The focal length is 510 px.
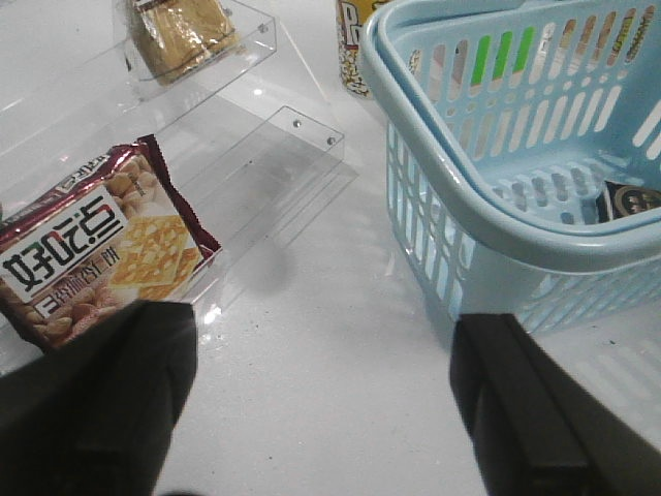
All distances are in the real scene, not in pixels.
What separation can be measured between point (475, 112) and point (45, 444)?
42.2cm

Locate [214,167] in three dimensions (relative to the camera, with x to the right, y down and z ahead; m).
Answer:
(-0.120, -0.058, 0.518)

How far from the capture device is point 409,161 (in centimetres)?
35.2

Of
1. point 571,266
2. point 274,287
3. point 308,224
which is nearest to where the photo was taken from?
point 571,266

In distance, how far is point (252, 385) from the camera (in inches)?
14.80

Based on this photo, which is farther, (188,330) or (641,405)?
(641,405)

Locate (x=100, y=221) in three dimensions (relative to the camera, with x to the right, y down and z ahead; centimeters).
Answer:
(-15.1, -0.2, 33.5)

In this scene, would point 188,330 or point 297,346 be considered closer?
point 188,330

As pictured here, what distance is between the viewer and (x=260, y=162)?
523mm

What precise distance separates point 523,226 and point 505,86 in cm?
23.8

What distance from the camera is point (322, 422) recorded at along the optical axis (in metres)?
0.359

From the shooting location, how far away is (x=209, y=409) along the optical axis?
1.197 feet

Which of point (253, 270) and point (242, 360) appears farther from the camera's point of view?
point (253, 270)

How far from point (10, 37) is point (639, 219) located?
0.745 metres

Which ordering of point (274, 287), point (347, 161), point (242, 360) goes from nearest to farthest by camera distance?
1. point (242, 360)
2. point (274, 287)
3. point (347, 161)

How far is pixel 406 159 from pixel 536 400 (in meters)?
0.286

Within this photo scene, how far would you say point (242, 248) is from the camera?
454mm

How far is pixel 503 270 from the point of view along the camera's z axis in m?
0.284

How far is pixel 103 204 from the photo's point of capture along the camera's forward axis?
33.4 centimetres

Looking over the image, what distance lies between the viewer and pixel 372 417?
36.1cm

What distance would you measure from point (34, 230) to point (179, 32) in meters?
0.193

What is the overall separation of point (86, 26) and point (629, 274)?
2.280 feet

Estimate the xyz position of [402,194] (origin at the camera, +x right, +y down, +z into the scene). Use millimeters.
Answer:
(56, -24, 401)
